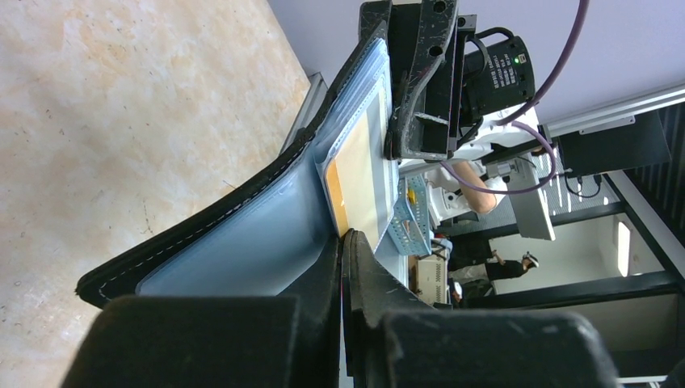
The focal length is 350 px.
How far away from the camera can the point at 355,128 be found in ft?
0.45

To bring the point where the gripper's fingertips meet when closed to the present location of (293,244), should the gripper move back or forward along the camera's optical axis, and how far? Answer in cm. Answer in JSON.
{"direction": "back", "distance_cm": 2.5}

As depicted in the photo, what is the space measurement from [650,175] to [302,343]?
5.11m

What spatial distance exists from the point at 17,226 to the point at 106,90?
12.8 centimetres

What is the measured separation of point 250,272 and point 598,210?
5.19 m

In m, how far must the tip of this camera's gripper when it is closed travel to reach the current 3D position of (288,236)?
0.04

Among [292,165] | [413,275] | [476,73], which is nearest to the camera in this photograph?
[292,165]

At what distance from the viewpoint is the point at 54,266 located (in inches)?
8.63

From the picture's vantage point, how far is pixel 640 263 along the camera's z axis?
3.84 metres

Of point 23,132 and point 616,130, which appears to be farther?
point 616,130

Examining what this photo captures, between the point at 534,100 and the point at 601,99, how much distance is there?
1.793 feet

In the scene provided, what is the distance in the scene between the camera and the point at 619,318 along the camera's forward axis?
3610 mm

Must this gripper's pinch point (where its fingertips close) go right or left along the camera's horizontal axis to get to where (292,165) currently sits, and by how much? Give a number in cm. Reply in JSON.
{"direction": "left", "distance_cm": 1.8}

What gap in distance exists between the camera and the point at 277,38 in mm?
612

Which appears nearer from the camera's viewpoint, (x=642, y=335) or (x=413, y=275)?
(x=413, y=275)

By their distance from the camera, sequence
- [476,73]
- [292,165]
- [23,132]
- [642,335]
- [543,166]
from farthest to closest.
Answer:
[642,335] > [543,166] > [476,73] > [23,132] > [292,165]

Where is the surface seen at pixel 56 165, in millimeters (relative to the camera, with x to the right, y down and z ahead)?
(-198, -20, 235)

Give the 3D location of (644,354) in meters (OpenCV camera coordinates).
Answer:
(2.782, 1.506, 3.246)

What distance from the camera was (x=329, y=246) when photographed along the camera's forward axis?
0.13m

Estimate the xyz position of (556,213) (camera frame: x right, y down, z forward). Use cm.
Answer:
(271.1, 25.7, 451.8)

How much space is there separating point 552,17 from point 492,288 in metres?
4.20

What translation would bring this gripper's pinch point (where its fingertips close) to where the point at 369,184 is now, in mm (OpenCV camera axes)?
(10, -24, 11)

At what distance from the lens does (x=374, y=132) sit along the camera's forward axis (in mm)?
154

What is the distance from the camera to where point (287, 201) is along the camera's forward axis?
0.12m

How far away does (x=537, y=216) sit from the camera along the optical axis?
98.9cm

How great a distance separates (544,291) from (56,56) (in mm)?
4674

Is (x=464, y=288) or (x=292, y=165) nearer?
(x=292, y=165)
